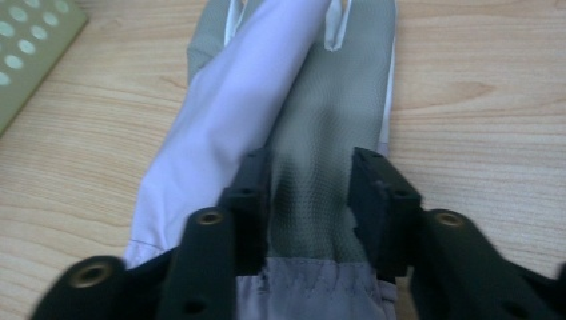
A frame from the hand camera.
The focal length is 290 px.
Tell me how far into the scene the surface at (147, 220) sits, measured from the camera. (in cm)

10.0 centimetres or so.

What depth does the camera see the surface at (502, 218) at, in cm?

About 11.0 centimetres.

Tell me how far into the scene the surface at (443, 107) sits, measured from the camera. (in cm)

13.7 centimetres or so.

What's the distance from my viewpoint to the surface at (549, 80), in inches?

5.2 inches.

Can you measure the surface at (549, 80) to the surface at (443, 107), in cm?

Somewhere around 4.7 centimetres.

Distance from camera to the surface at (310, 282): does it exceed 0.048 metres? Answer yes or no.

Yes.

